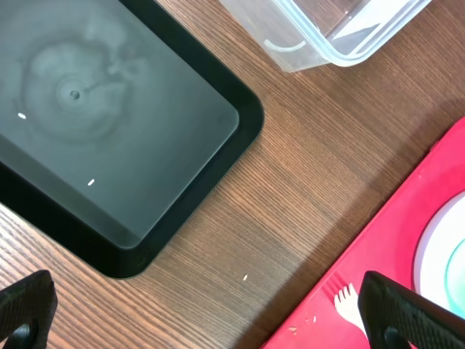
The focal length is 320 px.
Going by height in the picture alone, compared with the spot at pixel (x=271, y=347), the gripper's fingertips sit higher.
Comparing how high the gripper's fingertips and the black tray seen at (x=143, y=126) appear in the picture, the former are lower.
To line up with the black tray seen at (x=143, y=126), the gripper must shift left.
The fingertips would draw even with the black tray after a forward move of 8 in.
